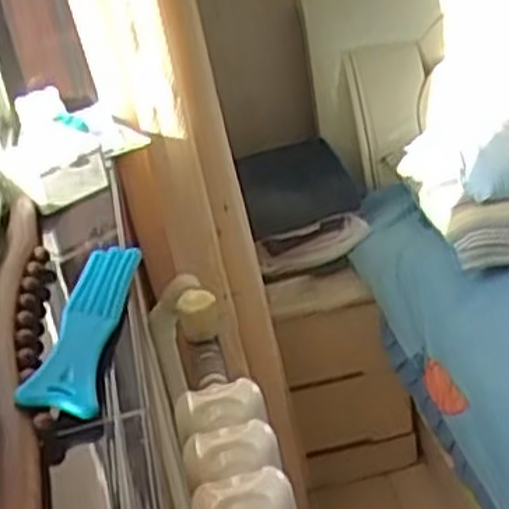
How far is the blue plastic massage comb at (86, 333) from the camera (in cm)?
80.4
